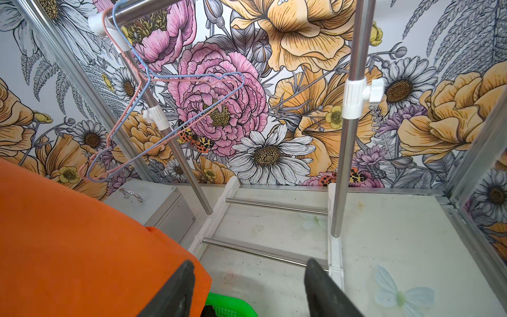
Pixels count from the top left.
1. How much up or down, in end-effector terms, separates the jaws' aim from the green basket at x=228, y=306? Give it in millimeters. Say it as you would aloud.
Three hundred fourteen millimetres down
2. Approach-axis distance from fingertips to the green basket at x=228, y=306, please. Give it in millimeters. Say it as you would aloud.
One hundred forty-two millimetres
3. Which side would I find the green basket at x=228, y=306 on relative to my fingers, left or right?
Left
